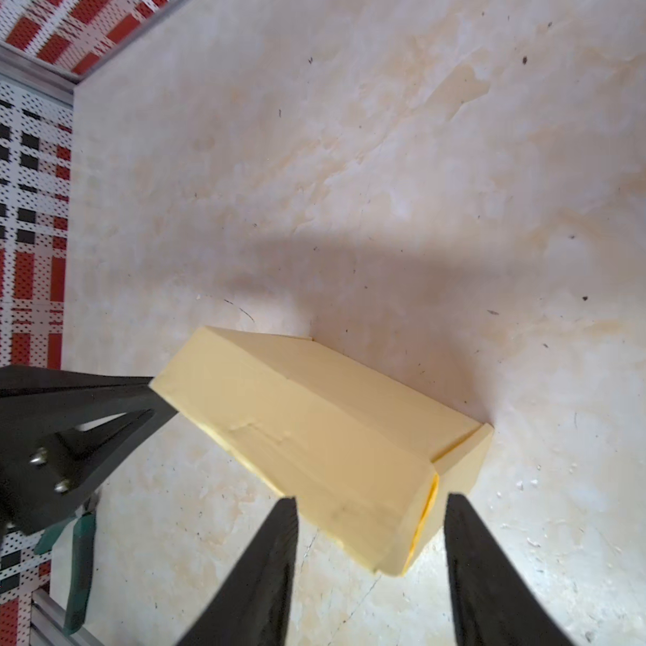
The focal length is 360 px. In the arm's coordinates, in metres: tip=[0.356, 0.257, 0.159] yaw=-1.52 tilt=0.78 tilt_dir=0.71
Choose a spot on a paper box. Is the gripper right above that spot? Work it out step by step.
Paper box: at (343, 438)
Where the gripper would land: (420, 480)
Gap right in the image ≈ -0.031 m
Gap up in the image ≈ 0.012 m
Image right, in the arm's axes = (cos(yaw), sin(yaw)) = (cos(-1.52), sin(-1.52)) = (0.051, -0.999)
Image up, in the arm's axes = (-sin(yaw), cos(yaw)) = (0.999, 0.051)
Move = gap right × image right + gap up × image up = -0.031 × (0.051, -0.999) + 0.012 × (0.999, 0.051) = (0.010, 0.032) m
Goal = tip + move = (0.356, 0.257) + (0.010, 0.032) = (0.366, 0.289) m
Distance to move = √(0.010² + 0.032²) = 0.034 m
Lined up (within 0.02 m)? 0.034 ≥ 0.02, so no
